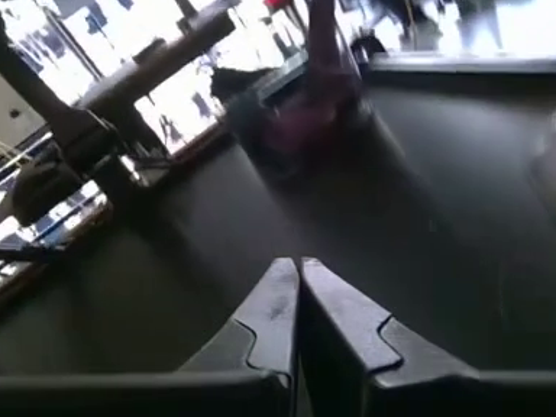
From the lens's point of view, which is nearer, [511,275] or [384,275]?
[511,275]

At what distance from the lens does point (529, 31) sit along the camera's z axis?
237.5 cm

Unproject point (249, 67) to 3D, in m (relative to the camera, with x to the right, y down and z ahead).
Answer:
(-0.036, -0.177, 0.584)

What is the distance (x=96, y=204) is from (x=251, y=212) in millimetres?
359

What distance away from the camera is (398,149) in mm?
449

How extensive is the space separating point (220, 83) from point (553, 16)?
2374 millimetres

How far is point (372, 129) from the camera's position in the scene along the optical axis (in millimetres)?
514

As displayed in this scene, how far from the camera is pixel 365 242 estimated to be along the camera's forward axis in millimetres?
365

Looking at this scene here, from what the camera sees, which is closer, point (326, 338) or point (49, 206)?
point (326, 338)

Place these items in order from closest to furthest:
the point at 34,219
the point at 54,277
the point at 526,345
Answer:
the point at 526,345
the point at 54,277
the point at 34,219

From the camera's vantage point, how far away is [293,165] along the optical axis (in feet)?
1.81

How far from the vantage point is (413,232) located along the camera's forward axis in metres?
0.34

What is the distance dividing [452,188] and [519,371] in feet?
0.53

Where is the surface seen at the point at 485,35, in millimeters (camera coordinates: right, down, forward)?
(1162, -971, 2662)

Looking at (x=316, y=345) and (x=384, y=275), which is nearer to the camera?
(x=316, y=345)

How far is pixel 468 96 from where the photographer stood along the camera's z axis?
1.503 feet

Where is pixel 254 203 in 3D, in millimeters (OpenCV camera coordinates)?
(-27, -6, 531)

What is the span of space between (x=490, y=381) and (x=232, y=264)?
417 millimetres

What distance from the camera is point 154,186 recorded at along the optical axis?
746 millimetres

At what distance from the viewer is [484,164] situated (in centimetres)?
36.3

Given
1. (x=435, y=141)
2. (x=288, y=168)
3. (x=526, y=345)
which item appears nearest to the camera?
(x=526, y=345)

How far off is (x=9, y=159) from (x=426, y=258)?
3336mm

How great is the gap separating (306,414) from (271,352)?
8.89 inches
